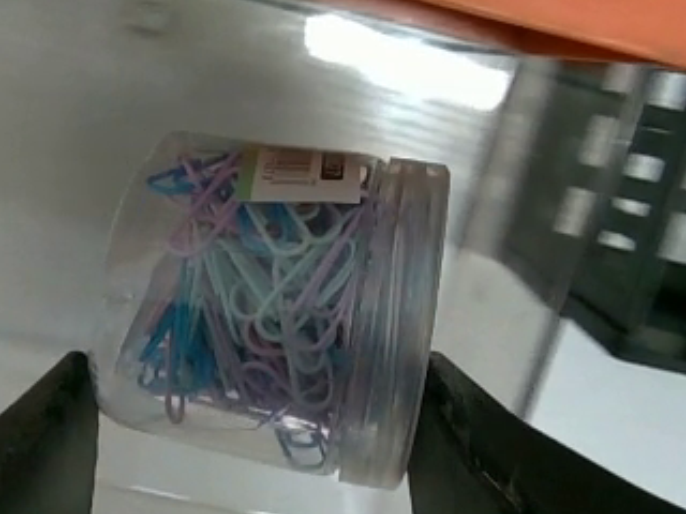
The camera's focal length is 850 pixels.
[request] depth from camera for the point at column 678, row 148
Tell me briefly.
[reply] It's 7.8 inches away.
[request] Which of these is closer to the viewer: the point at column 665, row 78 or the point at column 69, row 414? Tell me briefly.
[reply] The point at column 69, row 414 is the nearer one.
[request] How much distance separates the camera from the point at column 262, row 324? Tell me briefly.
[reply] Depth: 4.9 inches.
[request] What distance is the point at column 326, row 384 from the camera at? Tell me briefly.
[reply] Roughly 4.9 inches.
[request] What's the depth of the point at column 500, row 495 in this frame? Tell me briefly.
[reply] 3.5 inches, roughly.
